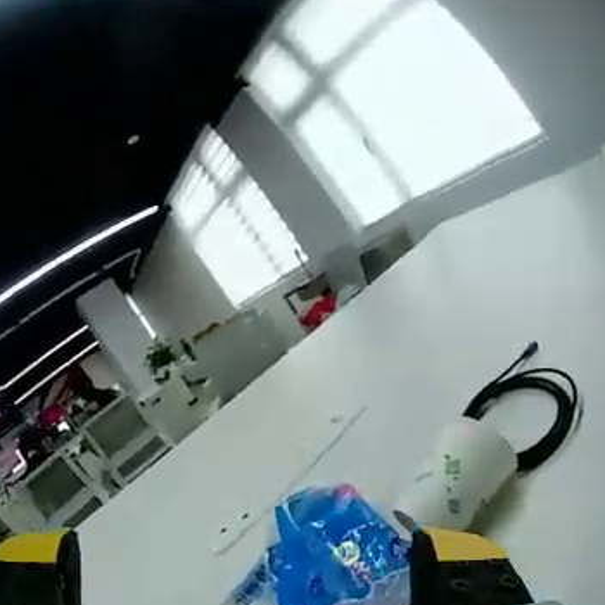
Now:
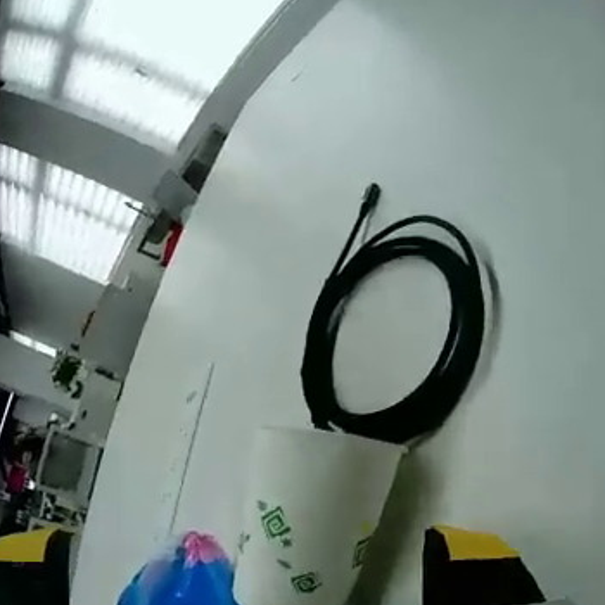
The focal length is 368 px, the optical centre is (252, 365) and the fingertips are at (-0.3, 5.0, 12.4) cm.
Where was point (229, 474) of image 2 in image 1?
[359, 474]
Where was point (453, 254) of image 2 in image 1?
[567, 395]
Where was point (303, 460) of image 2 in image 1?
[477, 440]
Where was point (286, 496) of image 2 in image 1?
[463, 455]
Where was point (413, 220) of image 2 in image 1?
[553, 370]
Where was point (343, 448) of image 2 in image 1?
[497, 446]
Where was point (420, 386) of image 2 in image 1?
[534, 446]
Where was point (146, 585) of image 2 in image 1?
[305, 502]
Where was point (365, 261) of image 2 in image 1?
[516, 383]
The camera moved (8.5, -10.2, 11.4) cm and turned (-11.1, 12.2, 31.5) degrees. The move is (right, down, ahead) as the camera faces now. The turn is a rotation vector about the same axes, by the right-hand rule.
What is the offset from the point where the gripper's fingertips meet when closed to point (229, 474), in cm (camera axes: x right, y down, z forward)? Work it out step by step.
Same point in image 1: (359, 474)
Lens distortion: small
With the camera's turn undone = (359, 474) rotated by (11.1, -12.2, -31.5) degrees = (299, 354)
Disparity in y = 354 - 474 = -120 px
Pixels from centre = 354 - 365 = -11 px
Depth = (focal length * move down - pixels from centre * move ahead) / disparity = (368 * (-10.2) - (-11) * 11.4) / (-120) = (-3753.6 - (-125.4)) / (-120) = -3628.2 / (-120) = 30.2 cm
Right of the camera: about -2.0 cm
Down from the camera: about 9.3 cm
Offset = (right, down, depth) - fingertips = (-2.0, 9.3, 30.2) - (-0.3, 5.0, 12.4) = (-1.7, 4.3, 17.8) cm
Between the fingers? no
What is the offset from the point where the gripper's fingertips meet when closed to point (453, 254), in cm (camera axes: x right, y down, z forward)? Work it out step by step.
Same point in image 1: (567, 395)
Lens distortion: too large to triangulate
Depth by eye: about 16.8 cm
Right of the camera: about 10.7 cm
Down from the camera: about -5.9 cm
Offset = (right, down, depth) - fingertips = (10.7, -5.9, 16.8) - (-0.3, 5.0, 12.4) = (11.0, -10.9, 4.4) cm
Between the fingers? no
